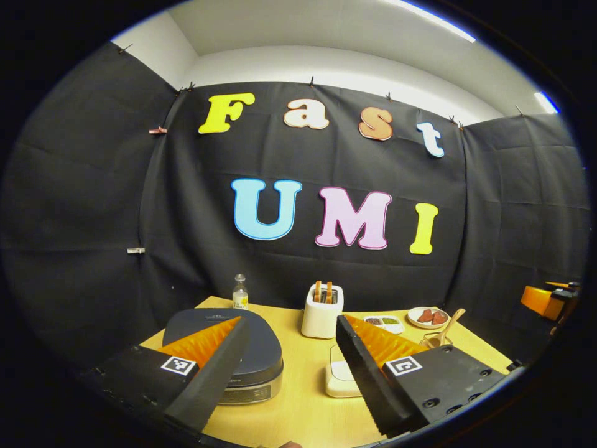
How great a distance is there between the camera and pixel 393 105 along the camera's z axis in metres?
0.946

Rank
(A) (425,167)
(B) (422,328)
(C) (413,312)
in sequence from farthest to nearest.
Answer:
1. (A) (425,167)
2. (C) (413,312)
3. (B) (422,328)

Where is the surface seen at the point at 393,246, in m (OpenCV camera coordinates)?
(0.448, 0.116, 0.856)

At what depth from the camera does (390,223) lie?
34.20 inches

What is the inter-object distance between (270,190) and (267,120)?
0.462 m

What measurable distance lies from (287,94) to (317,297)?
121.1cm

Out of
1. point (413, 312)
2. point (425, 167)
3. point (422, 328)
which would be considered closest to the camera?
point (422, 328)

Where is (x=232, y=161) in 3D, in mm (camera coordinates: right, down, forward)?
(-330, -358, 914)

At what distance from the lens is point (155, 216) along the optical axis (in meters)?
0.840

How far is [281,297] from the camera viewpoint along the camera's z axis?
0.850 metres

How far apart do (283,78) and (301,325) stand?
5.108 ft

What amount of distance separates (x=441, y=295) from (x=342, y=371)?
809 millimetres

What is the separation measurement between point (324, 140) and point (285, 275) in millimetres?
766

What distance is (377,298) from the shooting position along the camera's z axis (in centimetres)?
83.0

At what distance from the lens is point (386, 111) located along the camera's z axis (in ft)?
3.082

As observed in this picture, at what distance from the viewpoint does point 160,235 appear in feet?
2.751

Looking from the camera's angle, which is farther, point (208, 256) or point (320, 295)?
point (208, 256)

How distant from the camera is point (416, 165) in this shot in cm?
89.8

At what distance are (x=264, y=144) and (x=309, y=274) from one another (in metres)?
0.750

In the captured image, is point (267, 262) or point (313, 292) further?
point (267, 262)

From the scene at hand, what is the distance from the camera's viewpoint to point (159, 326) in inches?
30.04

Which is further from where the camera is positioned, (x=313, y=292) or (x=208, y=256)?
(x=208, y=256)

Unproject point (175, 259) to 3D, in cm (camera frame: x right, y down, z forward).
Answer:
(-61.2, 19.7, 84.2)
